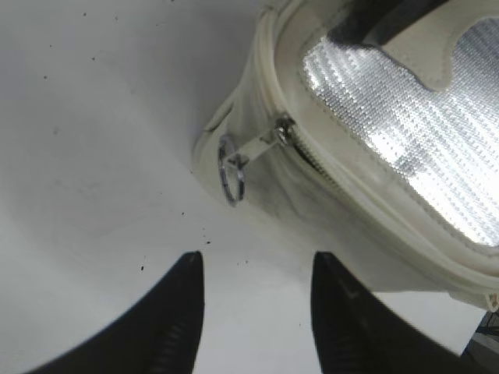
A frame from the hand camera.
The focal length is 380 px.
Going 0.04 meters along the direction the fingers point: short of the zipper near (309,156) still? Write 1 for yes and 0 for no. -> 0
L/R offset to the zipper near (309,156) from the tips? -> 1.8 centimeters to the right
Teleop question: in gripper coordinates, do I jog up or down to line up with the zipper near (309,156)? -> up
